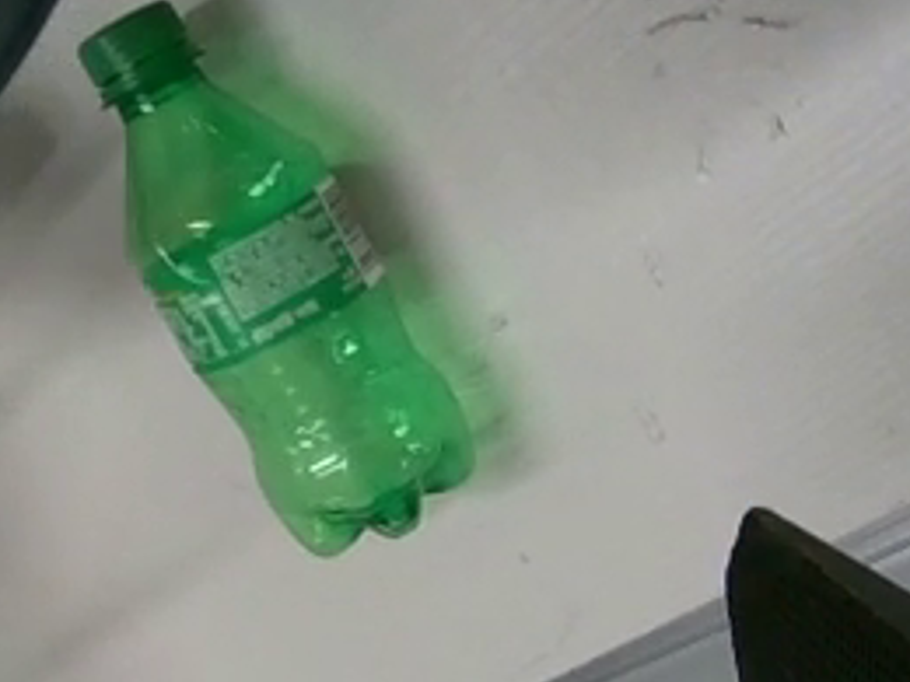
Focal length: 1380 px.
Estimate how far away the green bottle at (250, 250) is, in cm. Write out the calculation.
Physical size ≈ 16.6 cm
Edges: (123, 17), (404, 530)
Apparent size = √((404 − 123)² + (530 − 17)²) = 585 px
Distance from the camera = focal length × physical size / apparent size = 1380 × 16.6 / 585 = 39.2 cm
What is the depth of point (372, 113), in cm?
39.0
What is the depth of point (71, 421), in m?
0.495
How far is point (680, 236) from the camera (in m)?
0.369
